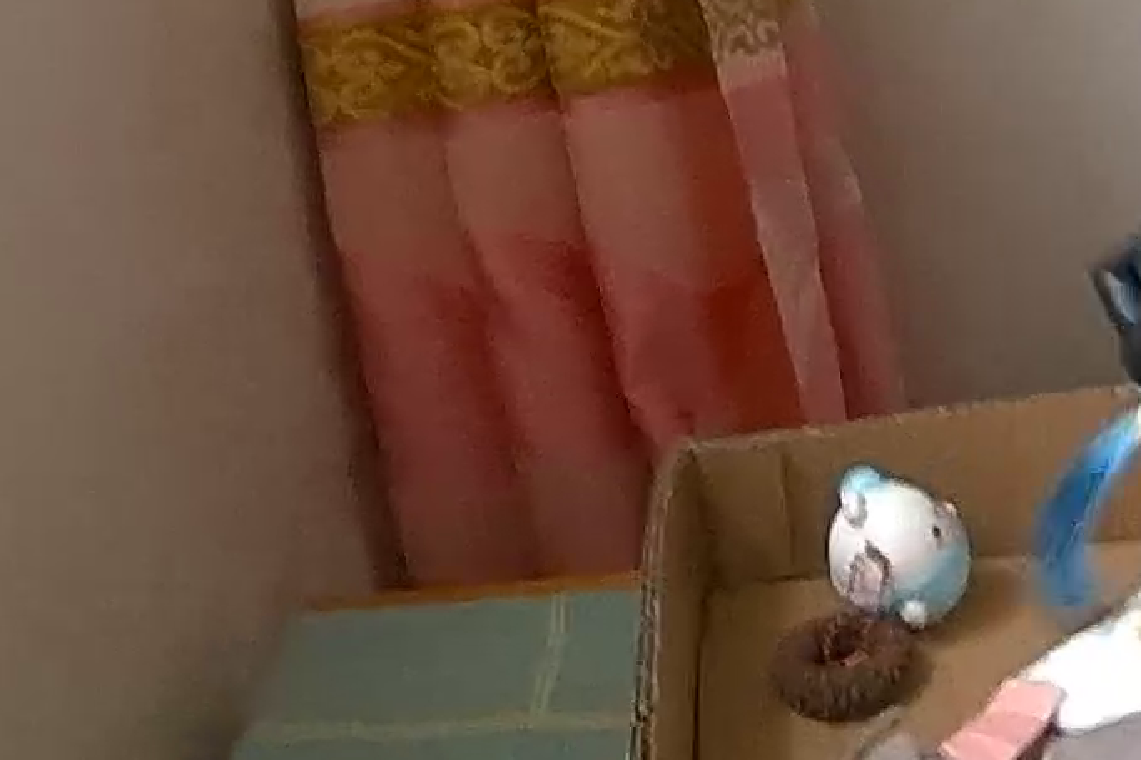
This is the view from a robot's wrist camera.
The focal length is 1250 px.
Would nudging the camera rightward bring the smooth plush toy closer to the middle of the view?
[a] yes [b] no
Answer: a
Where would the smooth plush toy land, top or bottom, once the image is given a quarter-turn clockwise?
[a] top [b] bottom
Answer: b
